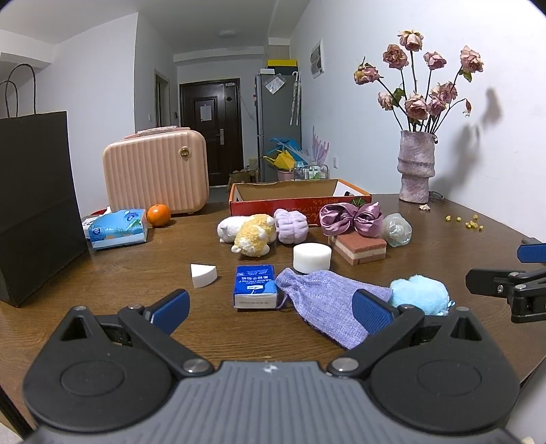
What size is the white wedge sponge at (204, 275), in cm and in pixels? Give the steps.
Actual size ≈ 3.4 cm
Endpoints: (203, 264), (205, 286)
Size in the image = √((205 − 203)² + (286 − 264)²) = 22 px
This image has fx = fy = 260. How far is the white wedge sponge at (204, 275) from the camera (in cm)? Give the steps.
Depth = focal length × actual size / size in the image = 260 × 3.4 / 22 = 40.2 cm
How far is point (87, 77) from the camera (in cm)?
208.9
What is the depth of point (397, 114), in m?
1.130
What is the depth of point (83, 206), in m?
2.635
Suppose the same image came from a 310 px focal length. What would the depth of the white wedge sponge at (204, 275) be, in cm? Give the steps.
Depth = focal length × actual size / size in the image = 310 × 3.4 / 22 = 47.9 cm
